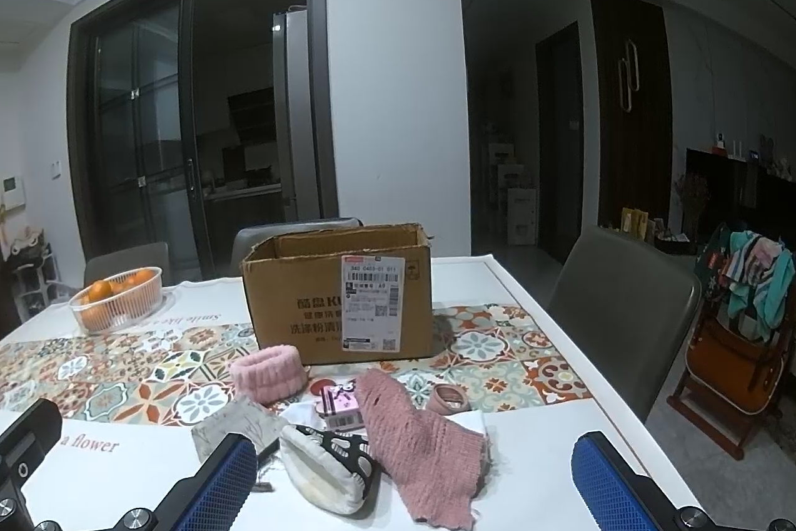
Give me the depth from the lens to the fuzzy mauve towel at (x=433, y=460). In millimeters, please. The fuzzy mauve towel at (x=433, y=460) sits 301 millimeters from the camera.
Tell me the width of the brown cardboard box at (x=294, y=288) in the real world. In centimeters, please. In reality, the brown cardboard box at (x=294, y=288) is 22.6 centimeters wide.
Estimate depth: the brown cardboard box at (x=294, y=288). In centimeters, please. The distance between the lens and the brown cardboard box at (x=294, y=288) is 44.4 centimeters.
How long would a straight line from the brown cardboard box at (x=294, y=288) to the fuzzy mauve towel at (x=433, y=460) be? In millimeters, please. The estimated distance from the fuzzy mauve towel at (x=433, y=460) to the brown cardboard box at (x=294, y=288) is 262 millimeters.
